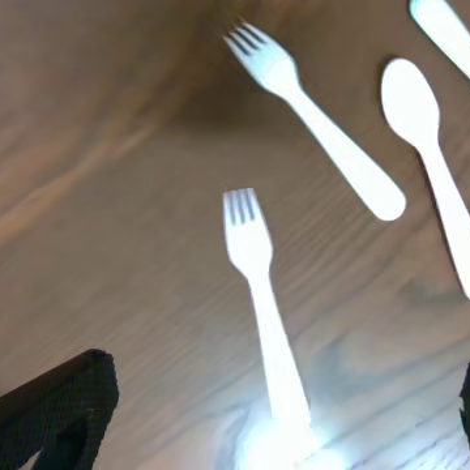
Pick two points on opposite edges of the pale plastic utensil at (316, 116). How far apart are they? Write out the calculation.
Physical span ~ 16.1 cm
Edges: (238, 28), (402, 213)
Span in pixels = sqrt((402 - 238)**2 + (213 - 28)**2) = 247 px
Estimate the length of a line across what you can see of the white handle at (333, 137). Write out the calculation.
Physical span ~ 10.4 cm
Edges: (296, 93), (399, 216)
Span in pixels = sqrt((399 - 296)**2 + (216 - 93)**2) = 160 px
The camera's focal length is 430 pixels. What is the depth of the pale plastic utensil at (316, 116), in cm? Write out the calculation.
Distance from the camera = focal length * physical span / span in pixels = 430 * 16.1 / 247 = 28.0 cm
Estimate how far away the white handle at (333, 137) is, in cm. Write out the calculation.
Distance from the camera = focal length * physical span / span in pixels = 430 * 10.4 / 160 = 27.9 cm
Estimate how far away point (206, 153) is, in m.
0.28
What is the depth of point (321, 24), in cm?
27.6
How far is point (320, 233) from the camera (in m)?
0.27
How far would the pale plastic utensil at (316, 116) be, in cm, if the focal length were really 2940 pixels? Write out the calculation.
Distance from the camera = focal length * physical span / span in pixels = 2940 * 16.1 / 247 = 191.6 cm
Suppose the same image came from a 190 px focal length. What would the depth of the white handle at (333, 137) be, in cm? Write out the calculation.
Distance from the camera = focal length * physical span / span in pixels = 190 * 10.4 / 160 = 12.3 cm
